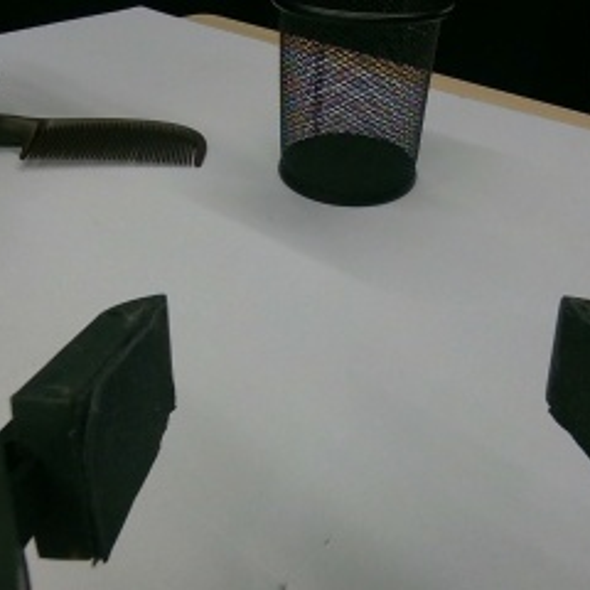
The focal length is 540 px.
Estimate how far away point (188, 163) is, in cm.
32.6
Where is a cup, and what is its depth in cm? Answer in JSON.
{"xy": [360, 43], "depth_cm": 24.0}
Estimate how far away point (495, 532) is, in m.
0.159
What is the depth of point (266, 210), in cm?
28.9
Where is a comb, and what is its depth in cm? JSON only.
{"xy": [99, 141], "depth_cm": 33.2}
